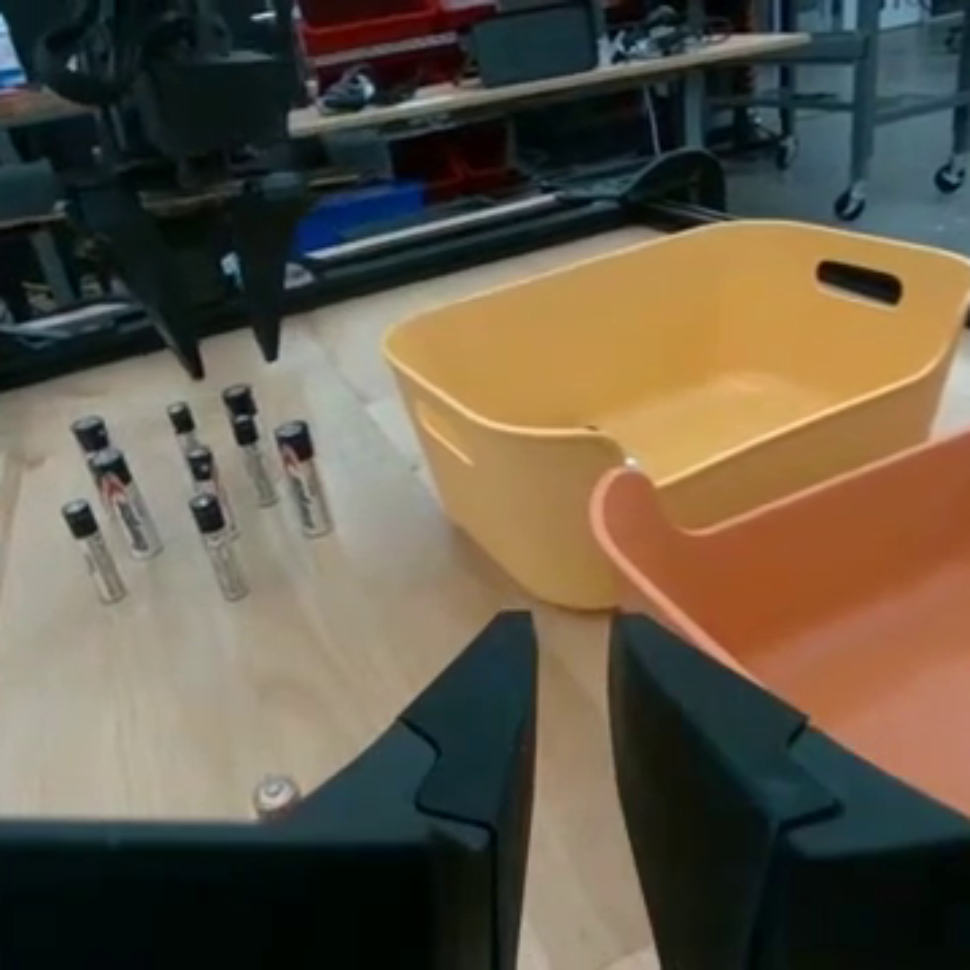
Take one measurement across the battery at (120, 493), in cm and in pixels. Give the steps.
Actual span ≈ 5.1 cm
Edges: (100, 451), (149, 556)
Span in pixels = √((149 - 100)² + (556 - 451)²) = 116 px
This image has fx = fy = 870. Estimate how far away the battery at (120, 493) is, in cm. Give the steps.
Distance = focal length · actual span / span in pixels = 870 · 5.1 / 116 = 38.2 cm
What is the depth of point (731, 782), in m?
0.066
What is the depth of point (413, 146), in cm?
329.1
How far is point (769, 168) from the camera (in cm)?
401.5
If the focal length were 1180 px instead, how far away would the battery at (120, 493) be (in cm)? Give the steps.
Distance = focal length · actual span / span in pixels = 1180 · 5.1 / 116 = 51.9 cm
